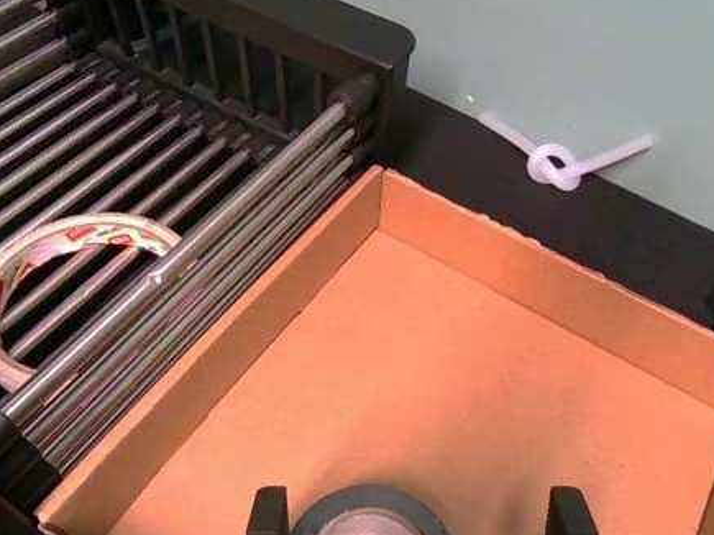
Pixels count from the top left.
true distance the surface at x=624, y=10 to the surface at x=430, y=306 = 16.3 centimetres
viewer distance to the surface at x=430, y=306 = 30.3 centimetres
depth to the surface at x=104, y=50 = 39.4 centimetres
